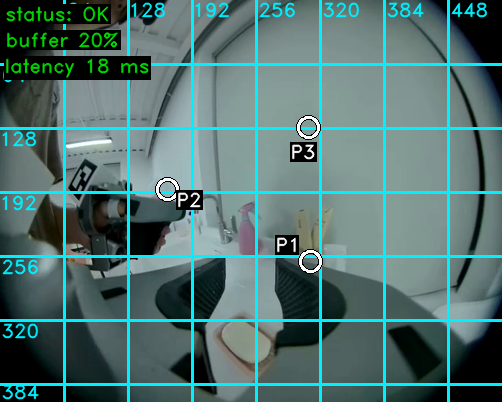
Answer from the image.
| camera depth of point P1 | 29 cm |
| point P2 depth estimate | 151 cm |
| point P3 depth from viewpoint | 45 cm |
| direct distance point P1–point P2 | 187 cm |
